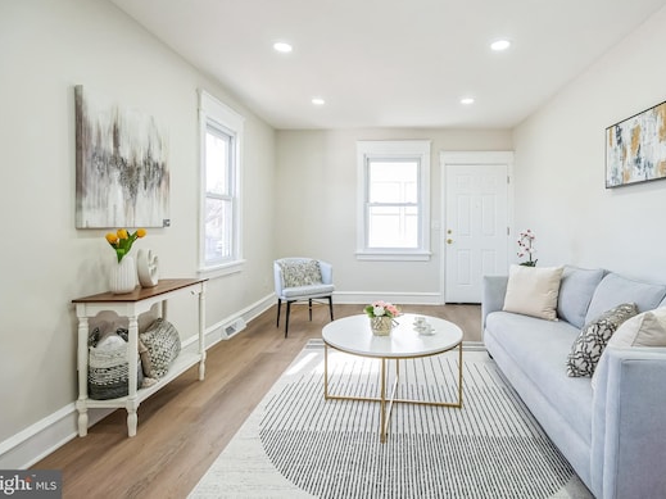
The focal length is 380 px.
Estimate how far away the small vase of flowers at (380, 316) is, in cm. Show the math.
Edge pixels: (364, 312), (400, 312)
Actual size ≈ 22.6 cm
Size in pixels = 400 - 364 = 36 px
Distance from the camera = focal length * actual size / size in pixels = 380 * 22.6 / 36 = 238.6 cm
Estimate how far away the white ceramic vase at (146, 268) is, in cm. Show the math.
Edge pixels: (147, 249), (148, 287)
Actual size ≈ 24.2 cm
Size in pixels = sqrt((148 - 147)^2 + (287 - 249)^2) = 38 px
Distance from the camera = focal length * actual size / size in pixels = 380 * 24.2 / 38 = 242.0 cm
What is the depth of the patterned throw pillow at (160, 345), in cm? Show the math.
Edge pixels: (157, 318), (157, 380)
Actual size ≈ 39.0 cm
Size in pixels = 380 - 318 = 62 px
Distance from the camera = focal length * actual size / size in pixels = 380 * 39.0 / 62 = 239.0 cm
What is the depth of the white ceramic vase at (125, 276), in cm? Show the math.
Edge pixels: (125, 255), (125, 294)
Actual size ≈ 22.2 cm
Size in pixels = 294 - 255 = 39 px
Distance from the camera = focal length * actual size / size in pixels = 380 * 22.2 / 39 = 216.3 cm
